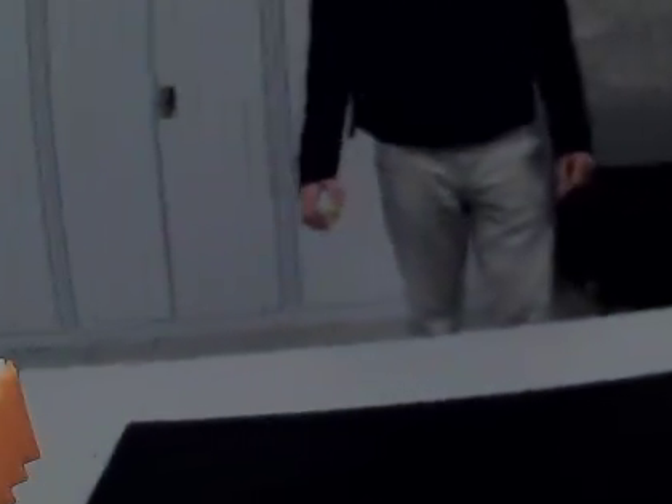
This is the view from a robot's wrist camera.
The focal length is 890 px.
- Quick sanity check: the spot at (x=96, y=452) more than 2 ft out from the camera?
[A] No
[B] Yes
- B
- For this image, is the camera closer to the spot at (x=484, y=223) or not, when compared with the spot at (x=144, y=269)?
[A] Yes
[B] No
- A
- is the spot at (x=613, y=354) nearer to camera compared to the spot at (x=68, y=168)
[A] Yes
[B] No
- A
- Need depth of the spot at (x=607, y=152) from the camera.
[A] 24.7 ft
[B] 12.8 ft
[C] 3.4 ft
[D] 6.6 ft
- B
- What's the straight distance from the spot at (x=613, y=354) over to the spot at (x=607, y=152)?
[A] 10.1 ft
[B] 18.7 ft
- A
- From the camera, how far is the spot at (x=124, y=156)?
[A] 18.2 ft
[B] 11.3 ft
- B
